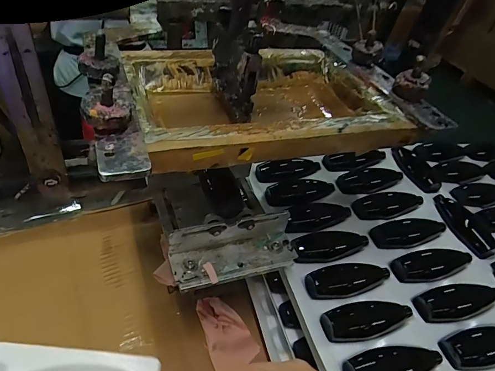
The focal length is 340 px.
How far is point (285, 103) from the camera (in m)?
0.310
